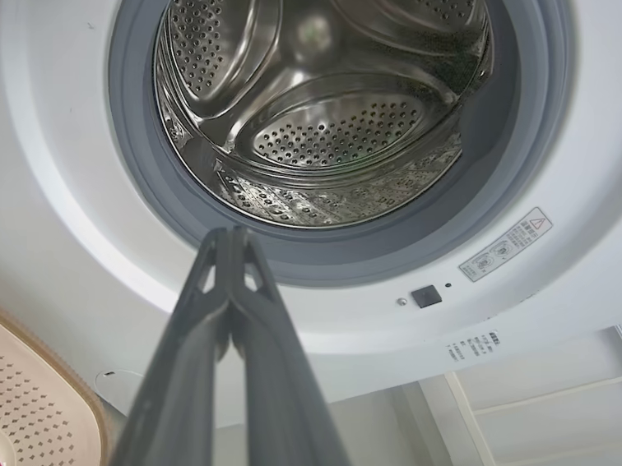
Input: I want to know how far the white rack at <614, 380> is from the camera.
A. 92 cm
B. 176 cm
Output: B. 176 cm
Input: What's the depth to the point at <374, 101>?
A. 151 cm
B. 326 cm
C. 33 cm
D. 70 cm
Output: D. 70 cm
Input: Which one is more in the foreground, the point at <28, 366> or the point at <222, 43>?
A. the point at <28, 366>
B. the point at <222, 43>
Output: A. the point at <28, 366>
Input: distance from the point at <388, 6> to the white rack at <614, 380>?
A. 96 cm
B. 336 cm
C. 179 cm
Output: C. 179 cm
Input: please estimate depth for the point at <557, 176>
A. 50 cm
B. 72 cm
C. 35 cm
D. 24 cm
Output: C. 35 cm
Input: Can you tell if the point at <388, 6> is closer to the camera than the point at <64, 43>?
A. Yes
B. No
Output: B. No
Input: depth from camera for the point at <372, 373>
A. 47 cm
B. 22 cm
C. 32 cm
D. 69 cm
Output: A. 47 cm
